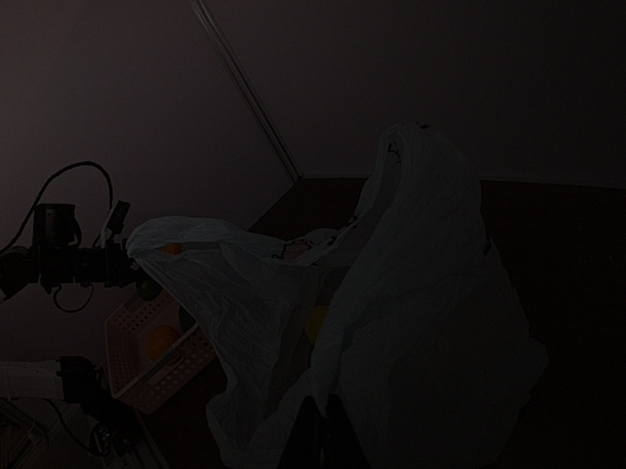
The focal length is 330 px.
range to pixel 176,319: 0.664 metres.
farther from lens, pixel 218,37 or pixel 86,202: Pixel 218,37.
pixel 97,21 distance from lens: 0.549 metres.
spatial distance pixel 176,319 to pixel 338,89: 0.617 metres.
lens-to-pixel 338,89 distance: 0.681 metres.
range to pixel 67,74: 0.533 metres.
